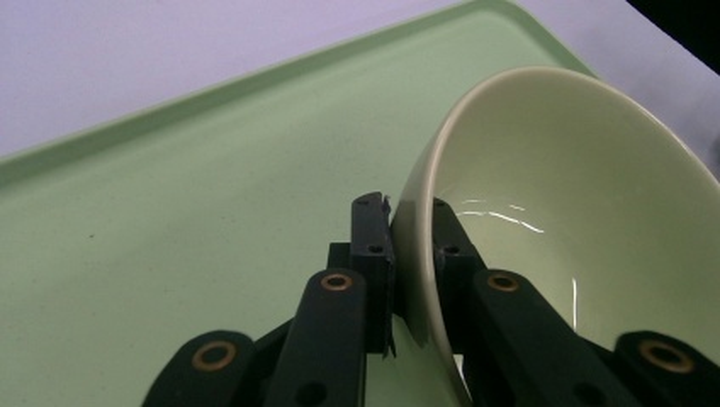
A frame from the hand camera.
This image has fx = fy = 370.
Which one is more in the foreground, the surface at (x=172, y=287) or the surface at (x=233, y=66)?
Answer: surface at (x=172, y=287)
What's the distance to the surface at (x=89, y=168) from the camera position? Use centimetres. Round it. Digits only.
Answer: 14
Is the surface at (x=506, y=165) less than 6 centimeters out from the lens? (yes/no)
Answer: no
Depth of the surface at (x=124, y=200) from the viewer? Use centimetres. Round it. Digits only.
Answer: 14
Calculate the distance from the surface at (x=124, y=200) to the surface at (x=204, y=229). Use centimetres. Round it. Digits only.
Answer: 3
